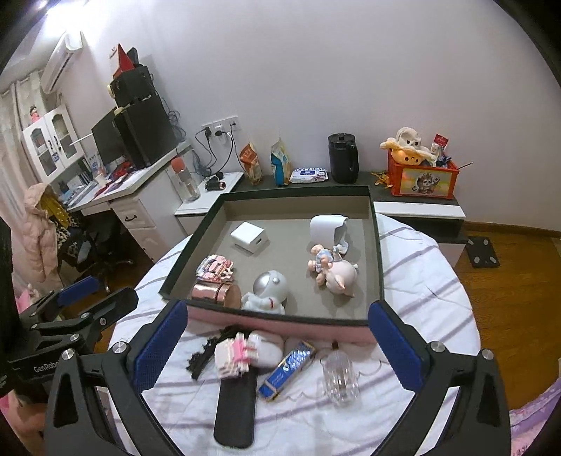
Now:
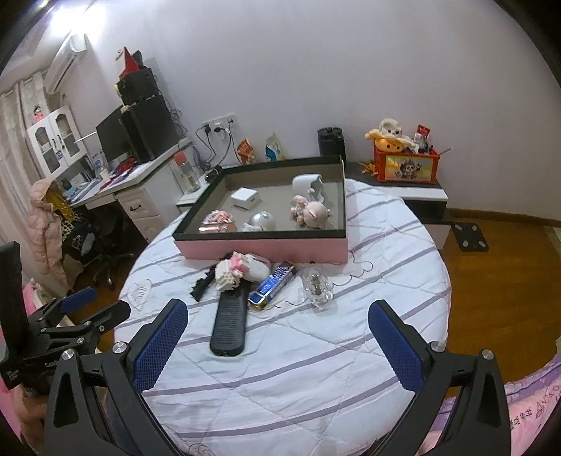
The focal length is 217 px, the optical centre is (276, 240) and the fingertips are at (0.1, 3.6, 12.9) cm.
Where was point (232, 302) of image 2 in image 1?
[237, 391]
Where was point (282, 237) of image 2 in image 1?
[297, 321]
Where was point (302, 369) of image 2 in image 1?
out of view
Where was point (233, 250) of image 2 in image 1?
[237, 327]
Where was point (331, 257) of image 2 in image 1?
[358, 338]
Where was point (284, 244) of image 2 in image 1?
[300, 326]
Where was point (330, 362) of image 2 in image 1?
out of view
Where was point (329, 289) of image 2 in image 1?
[354, 380]
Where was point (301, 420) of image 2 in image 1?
out of view
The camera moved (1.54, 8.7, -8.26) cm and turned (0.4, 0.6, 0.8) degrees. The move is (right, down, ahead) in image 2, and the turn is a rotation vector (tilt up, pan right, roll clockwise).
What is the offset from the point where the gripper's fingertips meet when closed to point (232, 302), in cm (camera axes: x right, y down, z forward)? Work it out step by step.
Match in image 1: (237, 391)
Lens distortion: too large to triangulate
Estimated depth ~ 27.7 cm
Right of the camera ~ -5.8 cm
Down from the camera ~ 8.3 cm
Offset = (right, down, depth) - fingertips = (-5.8, 8.3, 27.7) - (0.1, 3.6, 12.9) = (-5.9, 4.7, 14.8) cm
Between the fingers? no
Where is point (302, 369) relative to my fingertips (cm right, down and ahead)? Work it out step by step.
Match in image 1: out of view, so can't triangulate
Estimated depth ~ 20.0 cm
Right of the camera ~ 2.8 cm
Down from the camera ~ 13.6 cm
Offset = (right, down, depth) - fingertips = (2.8, 13.6, 20.0) - (0.1, 3.6, 12.9) = (2.7, 10.0, 7.1) cm
Between the fingers? no
